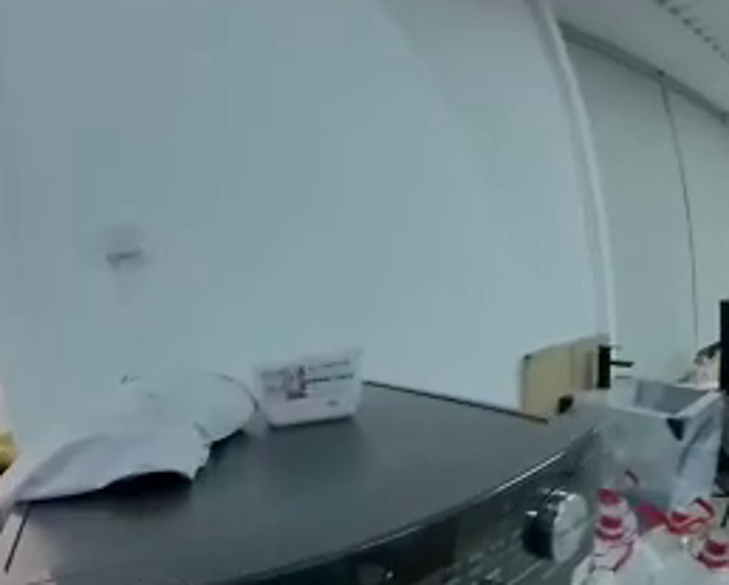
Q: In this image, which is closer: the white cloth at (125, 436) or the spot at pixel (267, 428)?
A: the white cloth at (125, 436)
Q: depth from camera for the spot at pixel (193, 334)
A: approximately 1.016 m
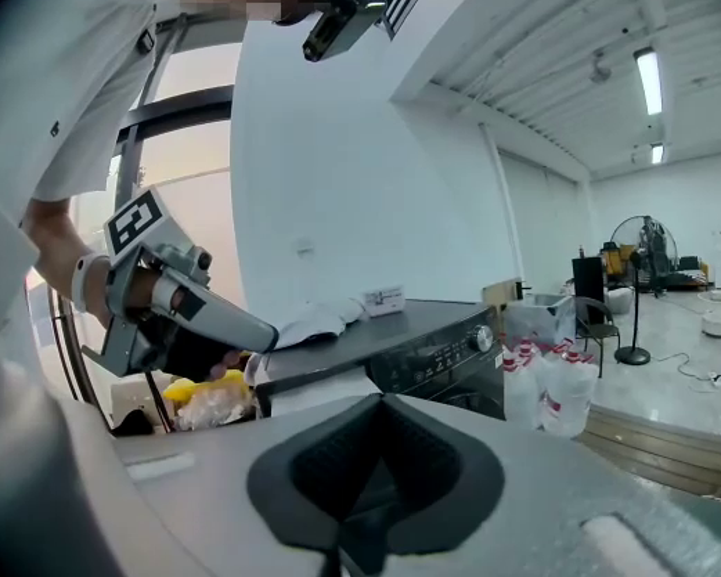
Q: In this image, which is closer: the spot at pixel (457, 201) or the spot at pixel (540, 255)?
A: the spot at pixel (457, 201)
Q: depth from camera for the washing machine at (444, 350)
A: approximately 0.414 m
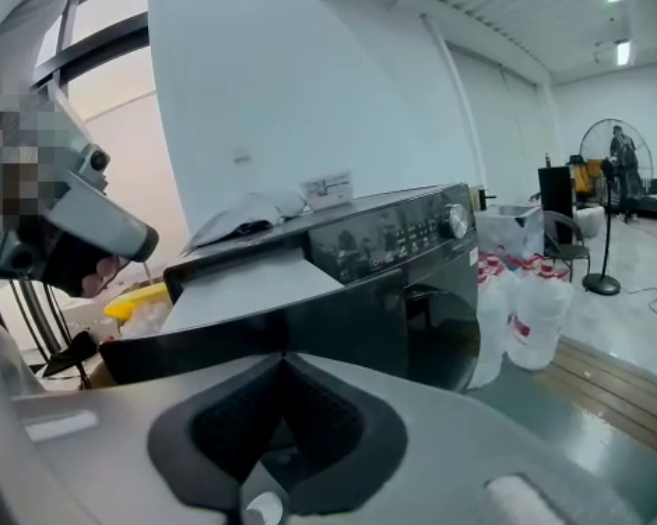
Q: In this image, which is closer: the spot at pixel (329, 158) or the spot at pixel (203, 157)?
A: the spot at pixel (203, 157)
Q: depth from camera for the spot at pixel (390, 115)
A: approximately 1.216 m
